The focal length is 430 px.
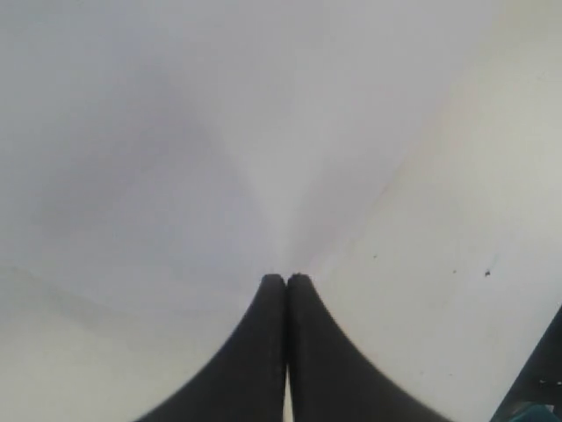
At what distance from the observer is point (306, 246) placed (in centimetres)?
13.5

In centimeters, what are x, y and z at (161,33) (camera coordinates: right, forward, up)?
(-2.8, 10.2, 3.7)

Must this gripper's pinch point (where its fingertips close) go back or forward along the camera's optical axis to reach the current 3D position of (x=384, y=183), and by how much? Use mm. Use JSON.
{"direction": "forward", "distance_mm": 27}

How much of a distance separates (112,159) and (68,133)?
11 mm

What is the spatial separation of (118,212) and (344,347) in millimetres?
61

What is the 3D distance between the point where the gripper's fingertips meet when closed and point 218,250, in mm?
24

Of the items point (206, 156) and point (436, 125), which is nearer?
point (206, 156)

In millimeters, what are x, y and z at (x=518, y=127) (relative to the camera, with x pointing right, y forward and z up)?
(98, 179, 26)

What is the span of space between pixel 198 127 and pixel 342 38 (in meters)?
0.05

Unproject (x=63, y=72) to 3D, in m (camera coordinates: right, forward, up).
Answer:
(-0.046, 0.094, 0.025)

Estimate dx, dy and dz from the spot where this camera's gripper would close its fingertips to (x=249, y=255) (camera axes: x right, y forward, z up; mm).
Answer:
(-10, 6, 13)

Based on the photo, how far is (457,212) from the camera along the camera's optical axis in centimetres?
17.1

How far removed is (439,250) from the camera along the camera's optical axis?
17.1 cm

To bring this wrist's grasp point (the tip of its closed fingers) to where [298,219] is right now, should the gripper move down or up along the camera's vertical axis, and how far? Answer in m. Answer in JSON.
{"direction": "up", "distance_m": 0.023}

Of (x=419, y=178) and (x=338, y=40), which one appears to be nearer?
(x=338, y=40)

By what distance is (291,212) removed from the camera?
0.425 ft

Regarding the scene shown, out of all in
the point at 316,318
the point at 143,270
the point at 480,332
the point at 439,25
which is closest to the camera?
the point at 316,318

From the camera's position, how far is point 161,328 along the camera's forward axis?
0.12 m

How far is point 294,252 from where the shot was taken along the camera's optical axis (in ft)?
0.44

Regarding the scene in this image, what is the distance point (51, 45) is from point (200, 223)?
0.05 metres

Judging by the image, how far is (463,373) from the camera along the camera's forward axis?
0.20m

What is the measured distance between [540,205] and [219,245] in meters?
0.16

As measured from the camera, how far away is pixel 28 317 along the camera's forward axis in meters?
0.10

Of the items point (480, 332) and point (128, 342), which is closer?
point (128, 342)

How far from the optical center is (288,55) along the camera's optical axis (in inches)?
4.69

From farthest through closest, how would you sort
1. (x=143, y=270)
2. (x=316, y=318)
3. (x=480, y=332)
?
(x=480, y=332) > (x=143, y=270) > (x=316, y=318)

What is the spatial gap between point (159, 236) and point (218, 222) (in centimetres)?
1.6
